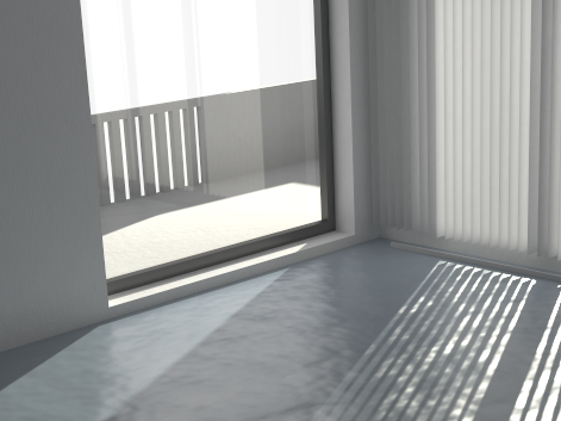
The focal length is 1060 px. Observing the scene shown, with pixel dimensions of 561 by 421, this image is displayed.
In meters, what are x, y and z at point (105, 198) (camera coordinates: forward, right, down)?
(8.97, -1.50, -0.10)

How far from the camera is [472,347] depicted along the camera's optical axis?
7.77 metres

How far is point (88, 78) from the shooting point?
28.6 ft

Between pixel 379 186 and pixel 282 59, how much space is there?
65.0 inches

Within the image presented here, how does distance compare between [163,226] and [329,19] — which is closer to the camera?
[163,226]

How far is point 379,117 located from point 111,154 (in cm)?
286

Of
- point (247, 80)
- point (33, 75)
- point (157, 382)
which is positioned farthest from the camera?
point (247, 80)

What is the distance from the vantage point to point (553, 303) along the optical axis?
8.67 m

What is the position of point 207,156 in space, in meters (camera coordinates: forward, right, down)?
(9.69, -0.67, -0.49)

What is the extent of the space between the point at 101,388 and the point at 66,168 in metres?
1.92

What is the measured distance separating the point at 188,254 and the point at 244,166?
1.02 meters

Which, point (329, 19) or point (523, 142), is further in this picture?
point (329, 19)

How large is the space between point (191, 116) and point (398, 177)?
7.35ft

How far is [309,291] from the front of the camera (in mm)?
9267

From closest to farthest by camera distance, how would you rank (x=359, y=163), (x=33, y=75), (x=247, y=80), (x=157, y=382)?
(x=157, y=382) < (x=33, y=75) < (x=247, y=80) < (x=359, y=163)

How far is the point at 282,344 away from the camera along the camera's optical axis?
800 cm

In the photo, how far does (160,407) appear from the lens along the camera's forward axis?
6916 mm

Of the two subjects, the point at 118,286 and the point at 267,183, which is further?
the point at 267,183

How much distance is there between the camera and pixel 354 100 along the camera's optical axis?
34.3 ft

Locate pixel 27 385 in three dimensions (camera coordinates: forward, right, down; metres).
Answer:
(7.37, -1.80, 1.25)

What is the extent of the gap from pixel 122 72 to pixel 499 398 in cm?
418

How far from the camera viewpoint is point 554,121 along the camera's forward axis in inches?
359

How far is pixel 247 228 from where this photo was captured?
10.1 metres
